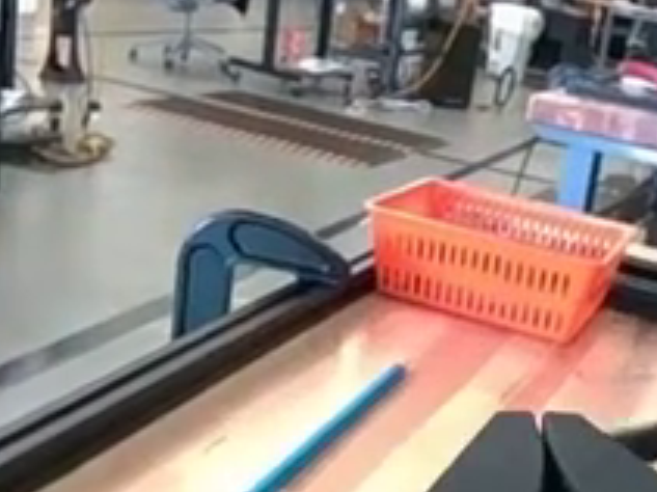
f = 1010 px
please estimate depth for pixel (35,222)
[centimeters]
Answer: 338.3
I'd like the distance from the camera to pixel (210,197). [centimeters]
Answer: 387.6
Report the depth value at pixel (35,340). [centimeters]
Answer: 251.5
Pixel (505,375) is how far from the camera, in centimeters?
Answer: 53.8
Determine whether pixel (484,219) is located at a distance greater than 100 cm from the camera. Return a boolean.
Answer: False
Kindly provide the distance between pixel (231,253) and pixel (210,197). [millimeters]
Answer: 3301
